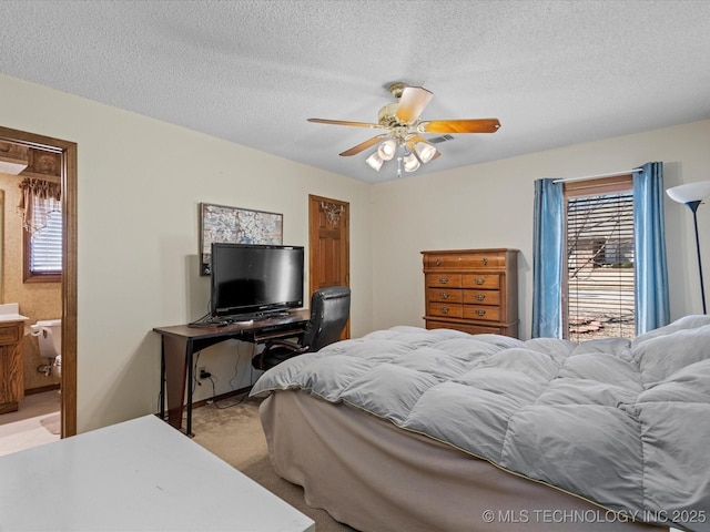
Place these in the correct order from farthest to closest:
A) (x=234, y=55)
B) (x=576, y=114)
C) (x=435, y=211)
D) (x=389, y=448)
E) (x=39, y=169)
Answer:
1. (x=435, y=211)
2. (x=39, y=169)
3. (x=576, y=114)
4. (x=234, y=55)
5. (x=389, y=448)

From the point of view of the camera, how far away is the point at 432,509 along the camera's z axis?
1.44m

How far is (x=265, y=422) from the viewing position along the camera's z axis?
222cm

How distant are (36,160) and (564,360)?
474cm

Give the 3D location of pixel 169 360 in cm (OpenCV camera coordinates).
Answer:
(-152, 77, 302)

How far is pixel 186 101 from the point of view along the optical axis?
278cm

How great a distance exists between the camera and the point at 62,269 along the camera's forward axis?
268cm

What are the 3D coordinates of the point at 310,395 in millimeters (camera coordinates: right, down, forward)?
(-231, 665, 1905)

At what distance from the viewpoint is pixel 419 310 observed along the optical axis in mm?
4906

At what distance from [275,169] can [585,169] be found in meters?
3.22

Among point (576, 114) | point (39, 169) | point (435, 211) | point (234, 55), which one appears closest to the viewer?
point (234, 55)

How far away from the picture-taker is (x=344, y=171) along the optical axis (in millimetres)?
4723

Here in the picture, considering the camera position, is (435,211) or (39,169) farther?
(435,211)

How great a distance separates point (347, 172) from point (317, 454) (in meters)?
3.62

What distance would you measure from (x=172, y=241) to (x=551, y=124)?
11.4ft

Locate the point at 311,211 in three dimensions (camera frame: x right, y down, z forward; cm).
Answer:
(-54, -67, 452)

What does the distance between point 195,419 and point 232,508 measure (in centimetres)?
278

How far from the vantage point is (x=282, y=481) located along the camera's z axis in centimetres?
213

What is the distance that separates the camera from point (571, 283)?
12.9 feet

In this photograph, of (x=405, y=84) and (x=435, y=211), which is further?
(x=435, y=211)

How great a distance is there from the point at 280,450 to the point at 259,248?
1.95 metres

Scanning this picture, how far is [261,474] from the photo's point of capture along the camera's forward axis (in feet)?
7.29

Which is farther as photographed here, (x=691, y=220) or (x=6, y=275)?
(x=6, y=275)
